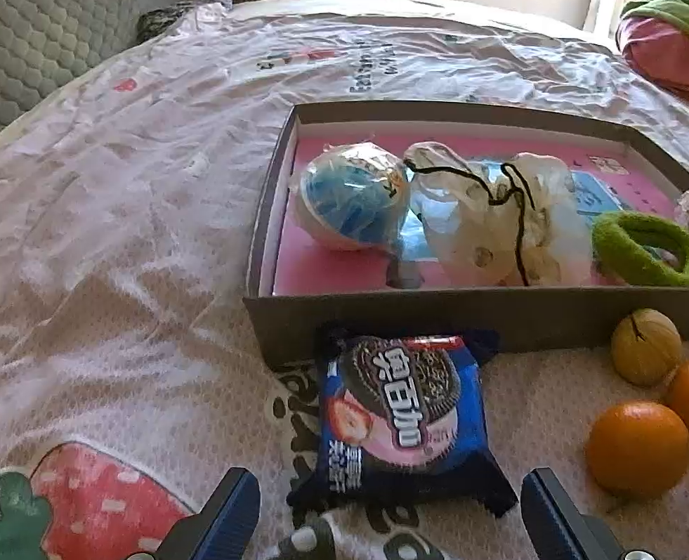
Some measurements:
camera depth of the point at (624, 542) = 0.102 m.
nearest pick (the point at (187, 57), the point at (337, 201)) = The point at (337, 201).
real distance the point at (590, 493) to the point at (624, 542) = 0.023 m.
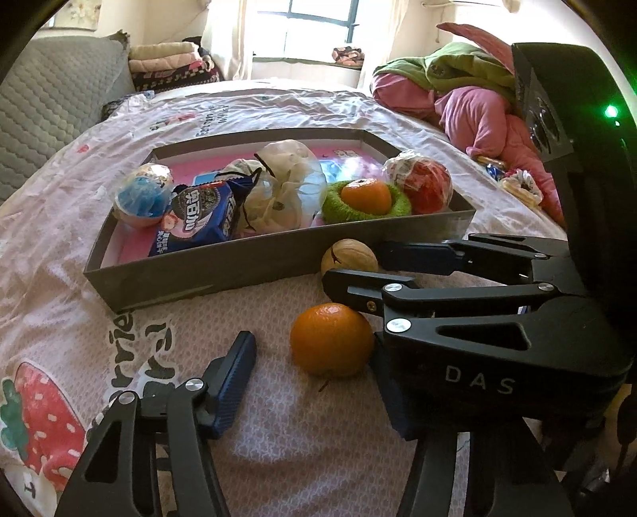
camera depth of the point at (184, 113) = 0.438 m.
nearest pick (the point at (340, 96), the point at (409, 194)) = The point at (409, 194).
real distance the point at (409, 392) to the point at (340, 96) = 0.927 m.
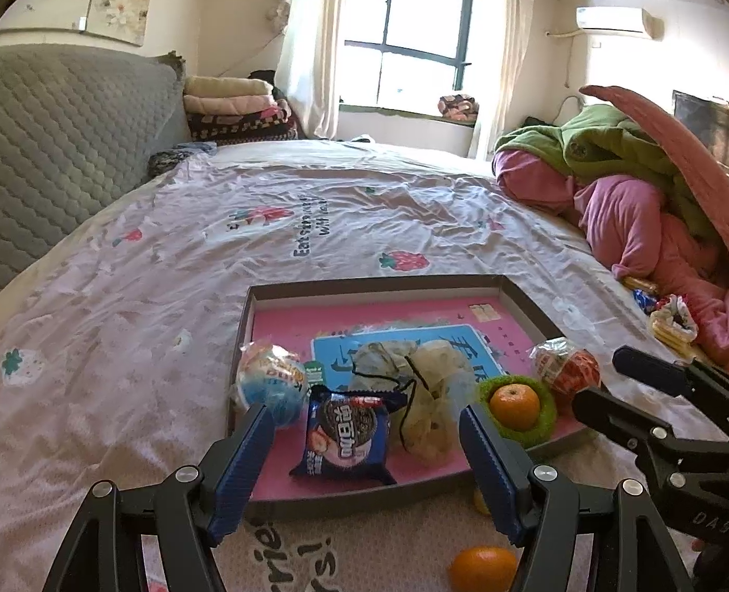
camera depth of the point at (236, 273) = 0.383 m.
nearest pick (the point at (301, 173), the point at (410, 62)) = The point at (301, 173).
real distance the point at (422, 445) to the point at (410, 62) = 3.702 m.
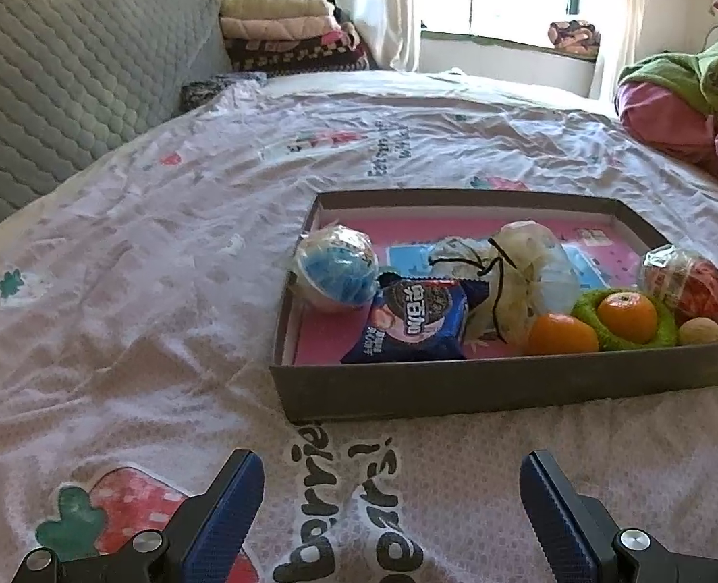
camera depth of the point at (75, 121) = 0.675 m.
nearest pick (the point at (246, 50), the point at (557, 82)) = The point at (246, 50).
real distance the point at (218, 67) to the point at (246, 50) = 0.239 m.
